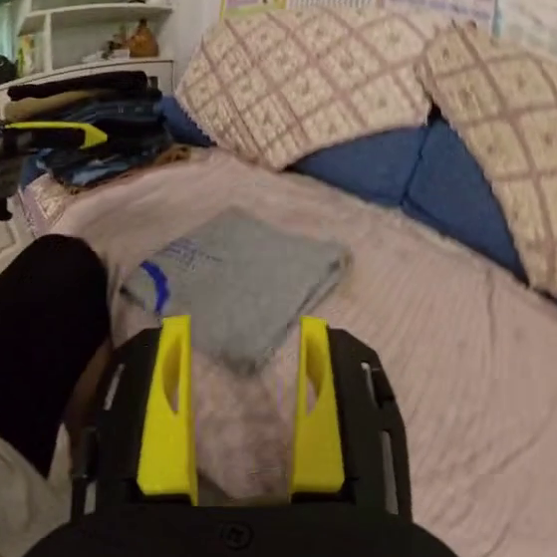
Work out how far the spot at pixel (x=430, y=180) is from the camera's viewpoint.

approx. 34.5 inches

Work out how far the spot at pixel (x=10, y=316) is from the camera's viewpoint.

approx. 13.9 inches

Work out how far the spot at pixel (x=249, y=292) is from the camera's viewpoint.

approx. 20.9 inches

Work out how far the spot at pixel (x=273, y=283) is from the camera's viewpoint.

approx. 22.0 inches

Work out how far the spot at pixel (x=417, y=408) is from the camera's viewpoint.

approx. 14.7 inches

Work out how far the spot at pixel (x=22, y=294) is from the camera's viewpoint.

approx. 15.2 inches

